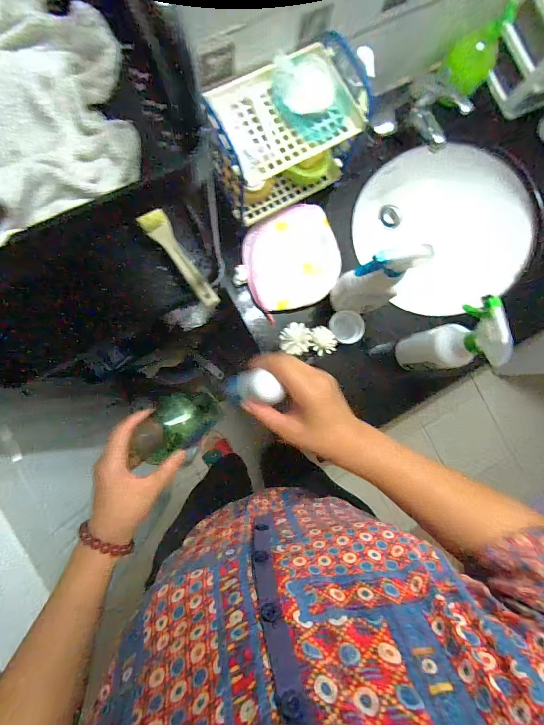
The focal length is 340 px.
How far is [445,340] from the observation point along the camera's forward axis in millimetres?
521

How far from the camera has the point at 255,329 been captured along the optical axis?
637 millimetres

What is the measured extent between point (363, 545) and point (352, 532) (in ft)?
0.056

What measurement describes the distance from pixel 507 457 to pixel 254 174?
1.753 meters

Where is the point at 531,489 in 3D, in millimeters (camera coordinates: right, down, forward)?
(1198, 584, 1559)

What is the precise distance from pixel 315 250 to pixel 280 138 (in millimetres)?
192

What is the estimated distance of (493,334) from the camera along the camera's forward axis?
442 mm

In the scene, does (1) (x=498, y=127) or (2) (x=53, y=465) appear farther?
(1) (x=498, y=127)

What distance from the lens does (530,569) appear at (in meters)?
0.267

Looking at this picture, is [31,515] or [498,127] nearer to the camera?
[31,515]

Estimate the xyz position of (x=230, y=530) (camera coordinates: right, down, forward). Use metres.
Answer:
(-0.043, 0.171, 0.344)

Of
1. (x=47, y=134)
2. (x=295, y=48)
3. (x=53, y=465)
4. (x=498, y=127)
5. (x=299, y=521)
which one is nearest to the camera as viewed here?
(x=47, y=134)

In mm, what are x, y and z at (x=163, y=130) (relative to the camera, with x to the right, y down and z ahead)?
(-151, -323, 470)

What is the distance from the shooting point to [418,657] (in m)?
0.194

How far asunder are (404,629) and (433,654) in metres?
0.019

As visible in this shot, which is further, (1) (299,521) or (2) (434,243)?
(2) (434,243)

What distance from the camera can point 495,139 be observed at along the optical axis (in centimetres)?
78.3

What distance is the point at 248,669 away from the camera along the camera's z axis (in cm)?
20.2

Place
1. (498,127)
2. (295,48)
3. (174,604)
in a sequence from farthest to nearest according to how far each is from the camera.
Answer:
(498,127) → (295,48) → (174,604)

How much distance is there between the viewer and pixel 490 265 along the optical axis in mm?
779

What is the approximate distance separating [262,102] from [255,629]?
0.631m

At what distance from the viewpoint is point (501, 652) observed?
188mm

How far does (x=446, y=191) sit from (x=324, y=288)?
44.7 cm
